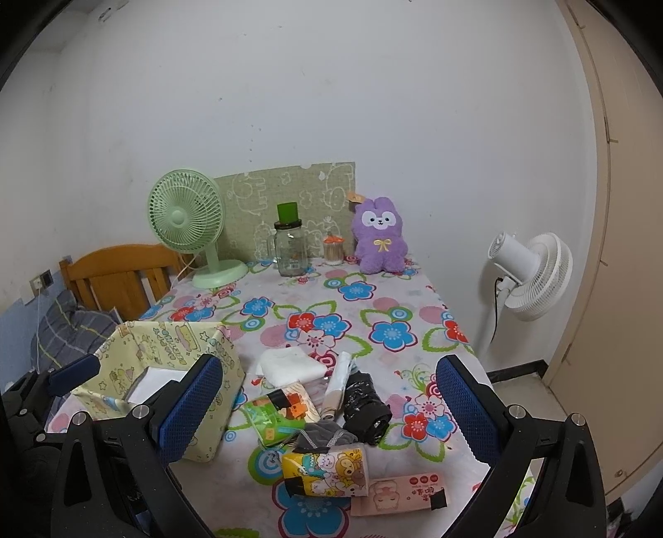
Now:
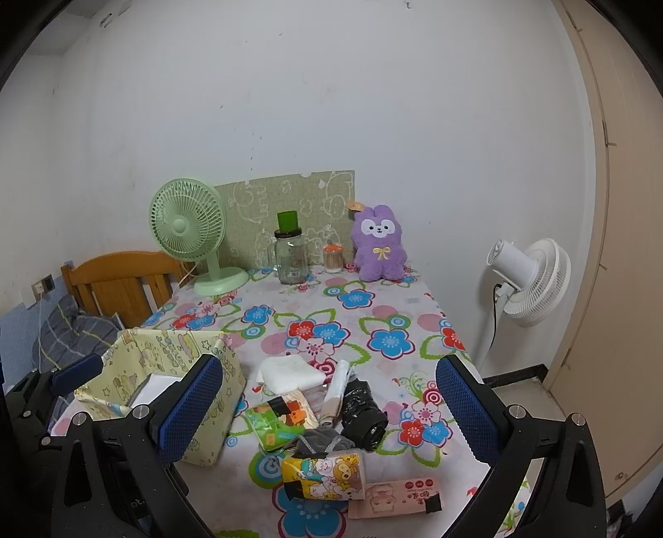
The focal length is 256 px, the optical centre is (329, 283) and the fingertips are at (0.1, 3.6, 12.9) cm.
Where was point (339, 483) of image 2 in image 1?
[342, 479]
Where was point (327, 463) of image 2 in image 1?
[329, 459]
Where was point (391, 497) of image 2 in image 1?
[395, 494]
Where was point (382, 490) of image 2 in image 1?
[385, 486]
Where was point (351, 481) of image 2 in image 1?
[354, 477]
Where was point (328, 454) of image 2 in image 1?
[330, 449]
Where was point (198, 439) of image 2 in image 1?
[197, 435]
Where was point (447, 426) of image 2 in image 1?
[451, 420]
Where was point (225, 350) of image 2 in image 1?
[224, 342]
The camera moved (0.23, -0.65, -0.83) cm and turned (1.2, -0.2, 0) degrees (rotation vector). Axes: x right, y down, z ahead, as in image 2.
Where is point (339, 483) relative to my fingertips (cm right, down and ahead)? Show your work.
Same point in image 1: (342, 479)
Lens distortion: too large to triangulate
Estimated depth ≈ 17.7 cm
Right of the camera ≈ 0.9 cm
Down from the camera ≈ 18.0 cm
From the fingertips = (right, down, depth) − fingertips = (0.9, 18.0, 17.7) − (0.1, 3.6, 12.9) = (0.8, 14.4, 4.8) cm
Would closing now pinch that exact spot? no
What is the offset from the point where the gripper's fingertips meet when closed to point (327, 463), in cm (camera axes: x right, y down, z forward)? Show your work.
Same point in image 1: (329, 459)
Lens distortion: too large to triangulate
Estimated depth ≈ 18.3 cm
Right of the camera ≈ -0.2 cm
Down from the camera ≈ 15.8 cm
From the fingertips = (right, down, depth) − fingertips = (-0.2, 15.8, 18.3) − (0.1, 3.6, 12.9) = (-0.3, 12.2, 5.4) cm
Would closing now pinch that exact spot? no
